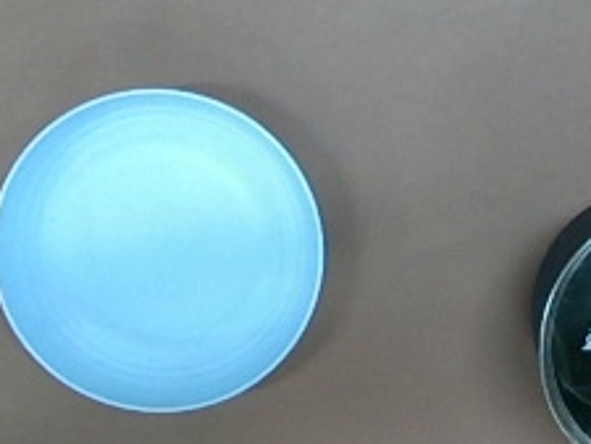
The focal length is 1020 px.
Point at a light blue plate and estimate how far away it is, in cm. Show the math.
Position in the image: (158, 243)
Edge pixels: (157, 90), (157, 411)
Span in pixels = 411 − 90 = 321 px
True span ≈ 19.7 cm
Depth = focal length × true span ÷ span in pixels = 1020 × 19.7 ÷ 321 = 62.6 cm
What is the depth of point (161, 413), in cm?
65.0
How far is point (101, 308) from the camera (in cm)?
63.7
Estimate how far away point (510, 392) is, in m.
0.649
